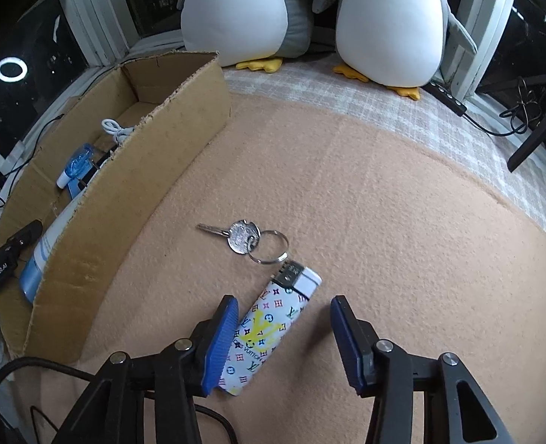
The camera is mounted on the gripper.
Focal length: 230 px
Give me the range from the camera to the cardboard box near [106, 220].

110 mm.

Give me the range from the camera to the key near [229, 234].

142 mm.

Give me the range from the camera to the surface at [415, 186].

150 mm.

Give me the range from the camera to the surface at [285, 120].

186 mm.

